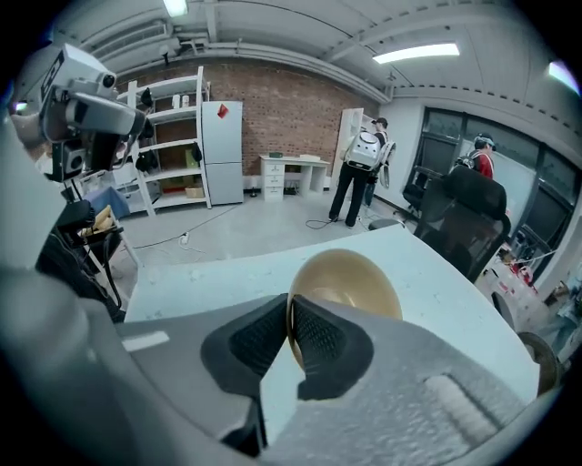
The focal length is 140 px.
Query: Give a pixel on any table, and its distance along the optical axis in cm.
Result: x=209, y=272, 20 cm
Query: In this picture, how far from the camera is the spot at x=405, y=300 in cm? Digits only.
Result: 18
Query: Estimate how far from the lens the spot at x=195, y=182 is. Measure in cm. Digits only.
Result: 203
